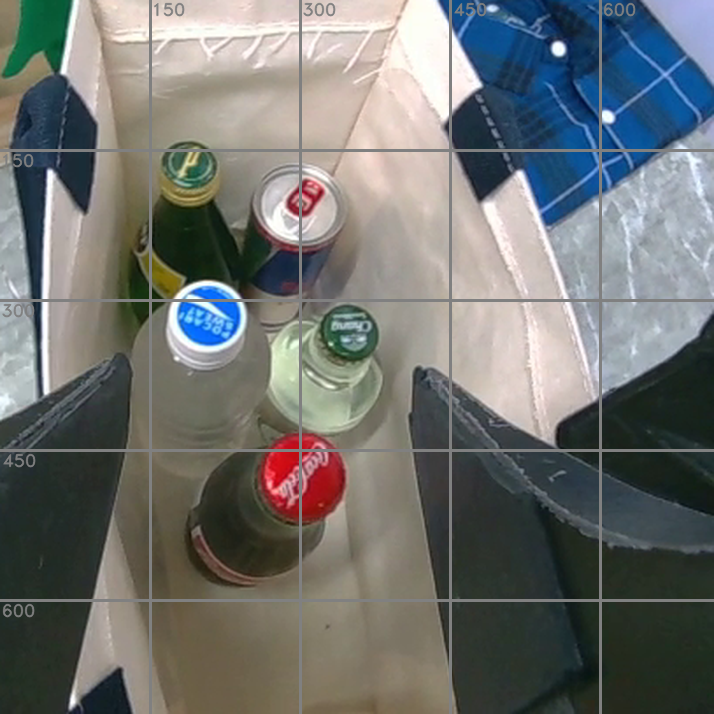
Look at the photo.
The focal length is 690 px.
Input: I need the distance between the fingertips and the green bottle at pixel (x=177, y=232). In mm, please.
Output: ~207 mm
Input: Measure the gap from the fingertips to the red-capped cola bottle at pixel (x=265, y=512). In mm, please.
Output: ~87 mm
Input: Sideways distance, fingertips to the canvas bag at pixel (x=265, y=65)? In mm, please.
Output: left by 11 mm
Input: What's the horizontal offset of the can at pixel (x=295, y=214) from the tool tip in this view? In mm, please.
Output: right by 2 mm
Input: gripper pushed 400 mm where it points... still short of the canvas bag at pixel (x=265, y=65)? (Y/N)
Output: N
